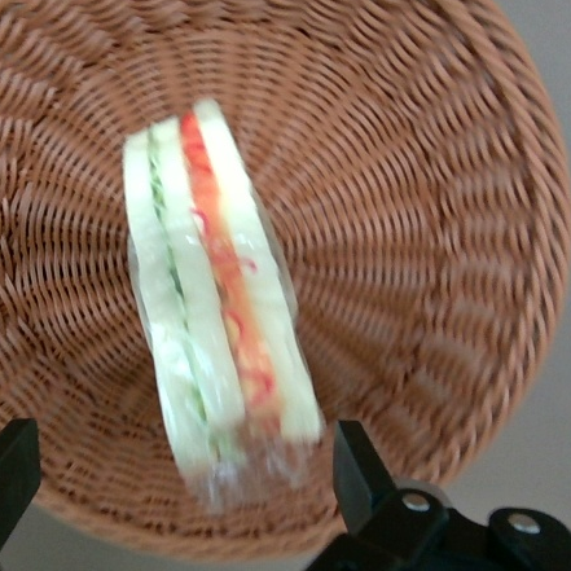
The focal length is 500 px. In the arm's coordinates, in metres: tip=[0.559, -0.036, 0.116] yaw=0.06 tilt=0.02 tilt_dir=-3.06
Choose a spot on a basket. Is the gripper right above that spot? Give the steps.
Basket: pixel (5, 210)
Going straight down, the gripper lands at: (191, 420)
Gap right in the picture ≈ -0.098 m
Gap up in the picture ≈ 0.066 m
Picture right, in the arm's axes = (cos(yaw), sin(yaw)) = (cos(0.06), sin(0.06)) = (0.998, 0.060)
Picture up, in the arm's axes = (-sin(yaw), cos(yaw)) = (-0.060, 0.998)
Move = gap right * picture right + gap up * picture up = -0.098 * (0.998, 0.060) + 0.066 * (-0.060, 0.998) = (-0.102, 0.060) m
New position = tip + move = (0.559, -0.036) + (-0.102, 0.060) = (0.457, 0.024) m
Distance to move = sqrt((-0.102)^2 + 0.060^2) = 0.118 m
Lined up (within 0.02 m)? 0.118 >= 0.02, so no
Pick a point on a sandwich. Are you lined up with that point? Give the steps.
Sandwich: pixel (210, 326)
Going straight down, the gripper lands at: (191, 420)
Gap right in the picture ≈ 0.006 m
Gap up in the picture ≈ 0.031 m
Picture right, in the arm's axes = (cos(yaw), sin(yaw)) = (cos(0.06), sin(0.06)) = (0.998, 0.060)
Picture up, in the arm's axes = (-sin(yaw), cos(yaw)) = (-0.060, 0.998)
Move = gap right * picture right + gap up * picture up = 0.006 * (0.998, 0.060) + 0.031 * (-0.060, 0.998) = (0.004, 0.031) m
New position = tip + move = (0.559, -0.036) + (0.004, 0.031) = (0.563, -0.005) m
Distance to move = sqrt(0.004^2 + 0.031^2) = 0.031 m
Lined up (within 0.02 m)? 0.031 >= 0.02, so no
